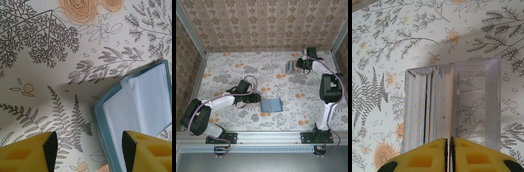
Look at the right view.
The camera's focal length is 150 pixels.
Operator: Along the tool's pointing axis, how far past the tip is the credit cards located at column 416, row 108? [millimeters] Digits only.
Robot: 58
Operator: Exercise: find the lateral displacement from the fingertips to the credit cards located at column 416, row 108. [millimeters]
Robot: left by 33
